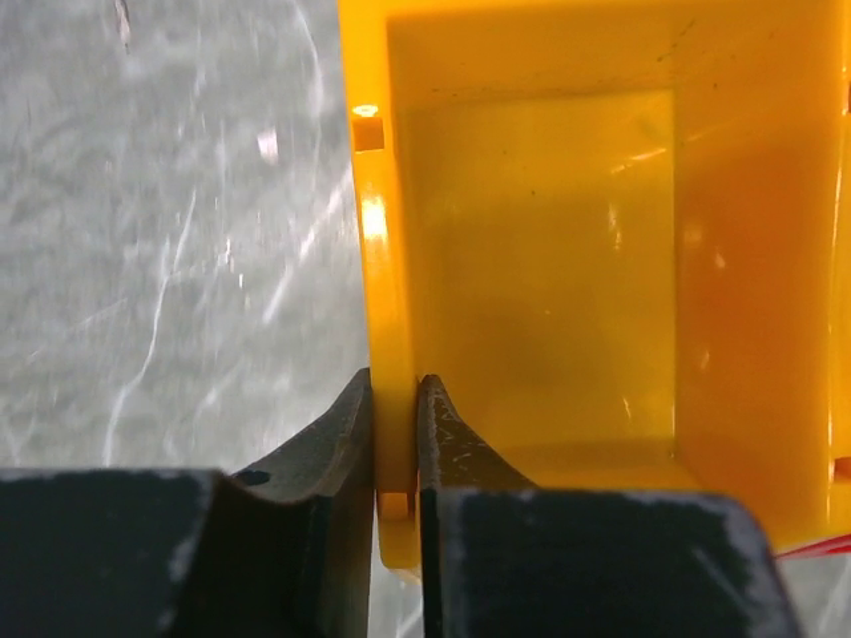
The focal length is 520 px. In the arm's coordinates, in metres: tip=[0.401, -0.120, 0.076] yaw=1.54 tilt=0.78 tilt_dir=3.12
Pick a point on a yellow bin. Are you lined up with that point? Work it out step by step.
Yellow bin: pixel (604, 198)
Spot straight below the gripper: (403, 384)
Error right in the image ≈ 0.070 m
Error up in the image ≈ 0.059 m
Image right, in the arm's axes = (cos(yaw), sin(yaw)) = (cos(1.54), sin(1.54)) = (0.031, 1.000)
Image up, in the arm's axes = (-sin(yaw), cos(yaw)) = (-1.000, 0.031)
Move = error right * image right + error up * image up = 0.070 * (0.031, 1.000) + 0.059 * (-1.000, 0.031) = (-0.057, 0.072) m
Goal = tip + move = (0.401, -0.120) + (-0.057, 0.072) = (0.344, -0.048) m
Length of the move = sqrt((-0.057)^2 + 0.072^2) = 0.092 m
Lined up (within 0.02 m)? 0.092 >= 0.02, so no
